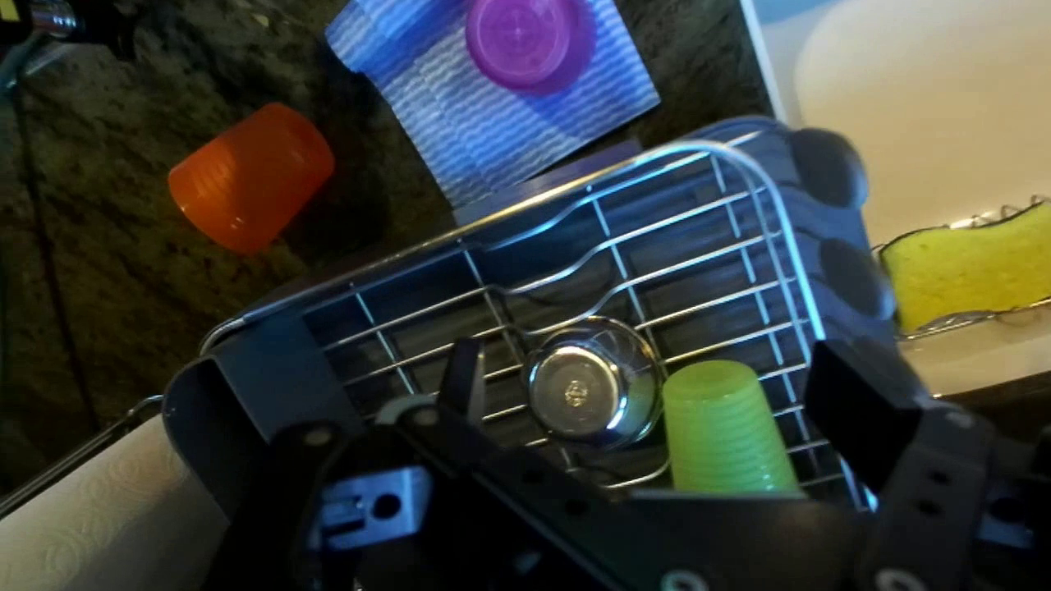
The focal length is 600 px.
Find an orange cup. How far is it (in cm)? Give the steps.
Position in the image: (255, 176)
Edge pixels: (194, 226), (320, 132)
Apparent span = √((320 - 194)² + (226 - 132)²) = 157 px
Physical span ≈ 10.1 cm
Distance = focal length × physical span / apparent span = 600 × 10.1 / 157 = 38.6 cm
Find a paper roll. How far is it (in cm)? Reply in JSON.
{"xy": [107, 510], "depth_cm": 42.4}
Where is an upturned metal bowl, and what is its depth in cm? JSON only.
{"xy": [578, 390], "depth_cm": 34.3}
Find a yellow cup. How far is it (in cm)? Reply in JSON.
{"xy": [727, 431], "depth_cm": 34.3}
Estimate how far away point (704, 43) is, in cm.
37.4
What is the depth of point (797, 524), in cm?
9.0
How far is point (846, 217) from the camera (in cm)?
35.5
